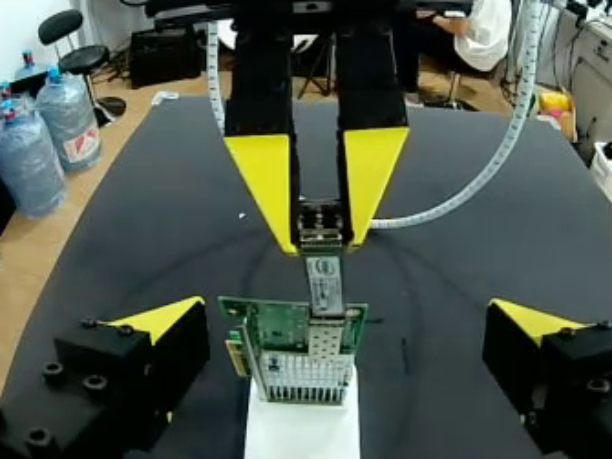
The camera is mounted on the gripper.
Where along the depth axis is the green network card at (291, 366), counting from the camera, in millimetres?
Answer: around 204 millimetres
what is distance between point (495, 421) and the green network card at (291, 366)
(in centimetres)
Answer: around 18.2 centimetres
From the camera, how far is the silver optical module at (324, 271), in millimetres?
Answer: around 140 millimetres
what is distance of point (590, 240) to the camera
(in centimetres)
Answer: around 37.7 centimetres
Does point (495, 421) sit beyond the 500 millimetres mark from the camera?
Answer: no
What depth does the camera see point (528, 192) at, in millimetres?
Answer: around 436 millimetres
